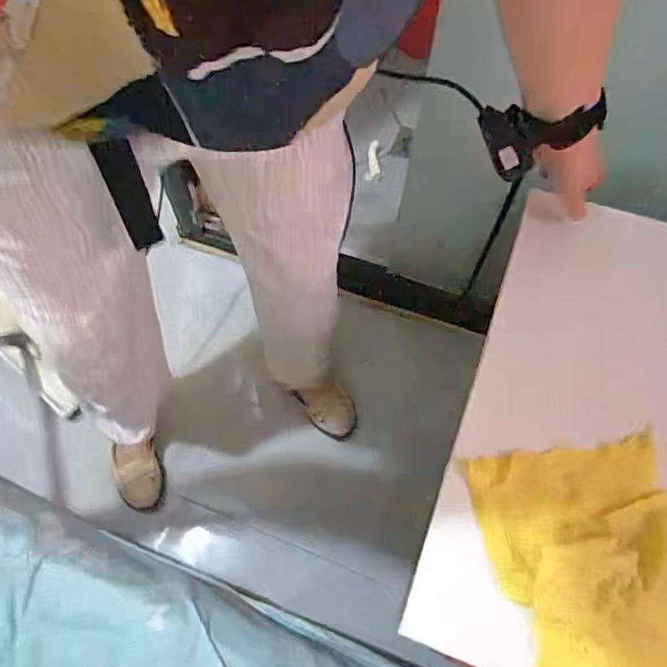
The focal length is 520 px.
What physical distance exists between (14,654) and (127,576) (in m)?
0.143

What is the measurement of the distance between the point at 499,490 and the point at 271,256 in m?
0.372

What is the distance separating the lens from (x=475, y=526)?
19.63 inches

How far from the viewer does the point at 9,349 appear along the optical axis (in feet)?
3.649

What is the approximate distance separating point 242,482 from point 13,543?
1.713 feet

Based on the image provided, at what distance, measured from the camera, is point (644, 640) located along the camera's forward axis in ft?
1.453

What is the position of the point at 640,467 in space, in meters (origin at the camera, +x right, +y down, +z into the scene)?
(0.304, 0.137, 0.521)

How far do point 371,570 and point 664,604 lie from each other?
2.049 feet

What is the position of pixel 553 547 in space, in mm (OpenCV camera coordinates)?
(201, 199, 466)

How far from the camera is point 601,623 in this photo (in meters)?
0.446

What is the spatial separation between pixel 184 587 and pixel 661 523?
1.761 ft

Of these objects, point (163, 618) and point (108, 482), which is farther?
point (108, 482)

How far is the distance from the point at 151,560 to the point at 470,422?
47.0 cm

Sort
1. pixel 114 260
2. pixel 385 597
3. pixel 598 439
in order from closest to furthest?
pixel 598 439
pixel 114 260
pixel 385 597

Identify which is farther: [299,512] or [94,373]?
[299,512]

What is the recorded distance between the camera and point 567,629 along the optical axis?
0.445 metres

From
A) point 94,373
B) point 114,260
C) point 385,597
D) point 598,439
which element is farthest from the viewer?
point 385,597

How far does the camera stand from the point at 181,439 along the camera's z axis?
1075mm

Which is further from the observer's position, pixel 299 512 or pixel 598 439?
pixel 299 512

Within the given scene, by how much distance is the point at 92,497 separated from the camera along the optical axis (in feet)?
3.491

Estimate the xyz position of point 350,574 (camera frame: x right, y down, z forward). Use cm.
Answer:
(3.2, 48.8, 98.8)

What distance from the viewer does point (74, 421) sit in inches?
42.39

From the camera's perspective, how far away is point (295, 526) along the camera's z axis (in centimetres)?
105.0
